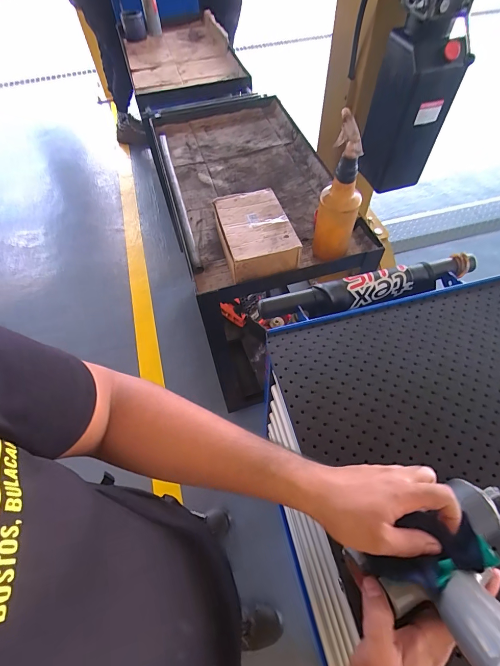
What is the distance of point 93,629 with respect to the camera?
18.7 centimetres

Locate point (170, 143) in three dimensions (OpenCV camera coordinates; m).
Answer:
(-0.273, -0.648, 1.150)

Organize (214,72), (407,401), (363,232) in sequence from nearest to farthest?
(407,401), (363,232), (214,72)

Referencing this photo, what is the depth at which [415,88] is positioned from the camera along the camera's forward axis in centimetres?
92.0

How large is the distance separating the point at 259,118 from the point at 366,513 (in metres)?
1.319

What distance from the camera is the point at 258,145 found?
1.121 m

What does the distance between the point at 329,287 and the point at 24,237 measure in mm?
2311

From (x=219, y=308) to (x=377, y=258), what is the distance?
0.867m

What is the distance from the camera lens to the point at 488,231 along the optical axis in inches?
76.68

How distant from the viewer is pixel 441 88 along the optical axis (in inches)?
37.02

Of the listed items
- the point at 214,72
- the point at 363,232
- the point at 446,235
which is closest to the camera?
the point at 363,232

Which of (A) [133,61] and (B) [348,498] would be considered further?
(A) [133,61]

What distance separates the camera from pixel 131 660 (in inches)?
7.97

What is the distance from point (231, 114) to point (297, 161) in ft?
1.203

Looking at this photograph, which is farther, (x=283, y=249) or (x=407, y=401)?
(x=283, y=249)

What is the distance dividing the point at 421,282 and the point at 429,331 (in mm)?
159

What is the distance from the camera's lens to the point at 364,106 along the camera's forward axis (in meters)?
1.190

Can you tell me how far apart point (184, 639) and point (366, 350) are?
38.9 centimetres

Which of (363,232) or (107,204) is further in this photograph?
(107,204)

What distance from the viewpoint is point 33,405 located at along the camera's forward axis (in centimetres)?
23.2

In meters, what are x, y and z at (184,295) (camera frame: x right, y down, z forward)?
(-0.381, -0.223, 1.971)

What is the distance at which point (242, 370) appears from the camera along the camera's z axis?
61.92 inches

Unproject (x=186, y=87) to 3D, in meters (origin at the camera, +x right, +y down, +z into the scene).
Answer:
(-0.263, -1.024, 1.404)
